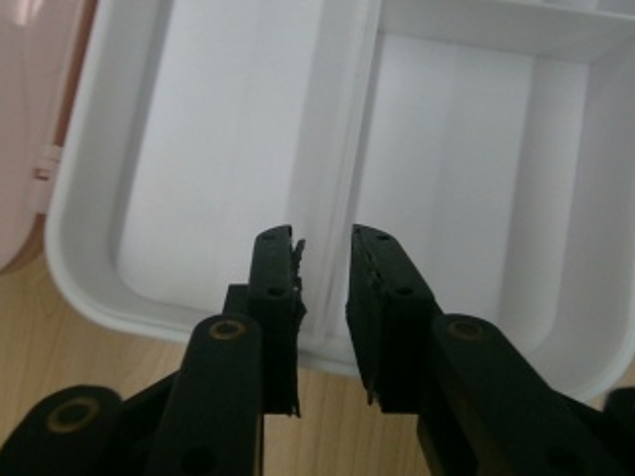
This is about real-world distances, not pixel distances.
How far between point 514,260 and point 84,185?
0.135m

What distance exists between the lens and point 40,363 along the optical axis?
232 millimetres

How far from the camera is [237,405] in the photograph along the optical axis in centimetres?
5.5

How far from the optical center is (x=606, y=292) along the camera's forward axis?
12.1 centimetres

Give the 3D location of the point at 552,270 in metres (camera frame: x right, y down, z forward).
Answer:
(0.075, 0.010, 0.144)

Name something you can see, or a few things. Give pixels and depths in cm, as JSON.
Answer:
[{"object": "plain white divided tray", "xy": [471, 179], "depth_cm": 14.5}]

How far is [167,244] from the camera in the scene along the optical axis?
13.8cm

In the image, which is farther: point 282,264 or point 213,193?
point 213,193

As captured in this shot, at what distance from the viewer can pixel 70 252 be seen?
116mm

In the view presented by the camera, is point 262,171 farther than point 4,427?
No

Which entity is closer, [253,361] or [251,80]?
[253,361]

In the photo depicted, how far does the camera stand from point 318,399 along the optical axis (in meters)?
0.239

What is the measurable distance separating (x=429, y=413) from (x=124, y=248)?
10.7 centimetres

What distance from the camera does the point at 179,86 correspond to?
142mm

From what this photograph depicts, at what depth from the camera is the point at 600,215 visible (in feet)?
0.440

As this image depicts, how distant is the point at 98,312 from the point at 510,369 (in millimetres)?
101

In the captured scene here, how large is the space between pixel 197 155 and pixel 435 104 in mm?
81

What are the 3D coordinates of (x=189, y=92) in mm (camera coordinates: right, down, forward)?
(-43, -49, 142)
